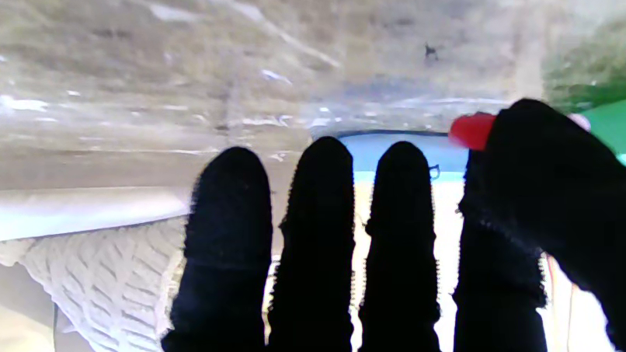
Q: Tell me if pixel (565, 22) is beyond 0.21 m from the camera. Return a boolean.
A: false
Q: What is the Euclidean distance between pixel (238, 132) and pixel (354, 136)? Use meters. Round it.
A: 0.06 m
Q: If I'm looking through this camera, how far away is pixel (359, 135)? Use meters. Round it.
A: 0.23 m
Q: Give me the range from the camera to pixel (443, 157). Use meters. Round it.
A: 0.23 m
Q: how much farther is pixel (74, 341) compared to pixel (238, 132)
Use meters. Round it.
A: 0.22 m
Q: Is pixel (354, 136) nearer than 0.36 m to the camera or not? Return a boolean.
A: true
